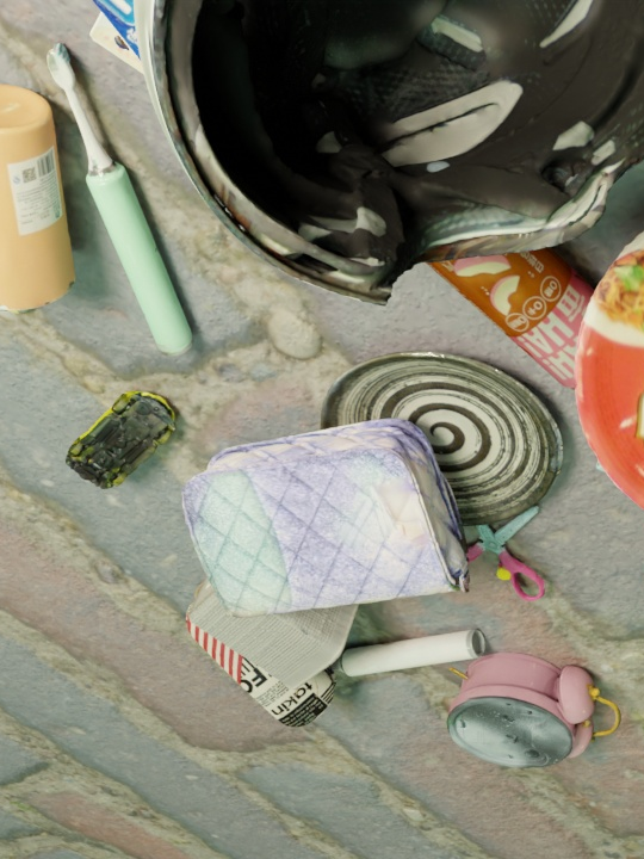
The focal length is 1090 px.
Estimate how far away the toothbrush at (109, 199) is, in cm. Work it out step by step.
Edge pixels: (54, 47), (178, 355)
Real size across the line of sight ≈ 21.3 cm
Apparent size = √((178 - 54)² + (355 - 47)²) = 332 px
Distance = focal length × real size / apparent size = 1090 × 21.3 / 332 = 69.9 cm
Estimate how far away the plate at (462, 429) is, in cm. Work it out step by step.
Edge pixels: (354, 367), (544, 497)
Real size across the line of sight ≈ 16.8 cm
Apparent size = √((544 - 354)² + (497 - 367)²) = 230 px
Distance = focal length × real size / apparent size = 1090 × 16.8 / 230 = 79.6 cm
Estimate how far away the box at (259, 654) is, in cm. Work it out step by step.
Edge pixels: (186, 625), (350, 653)
Real size across the line of sight ≈ 15.4 cm
Apparent size = √((350 - 186)² + (653 - 625)²) = 166 px
Distance = focal length × real size / apparent size = 1090 × 15.4 / 166 = 101.1 cm
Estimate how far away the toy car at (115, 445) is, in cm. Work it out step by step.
Edge pixels: (82, 478), (165, 397)
Real size across the line of sight ≈ 9.1 cm
Apparent size = √((165 - 82)² + (478 - 397)²) = 116 px
Distance = focal length × real size / apparent size = 1090 × 9.1 / 116 = 85.5 cm
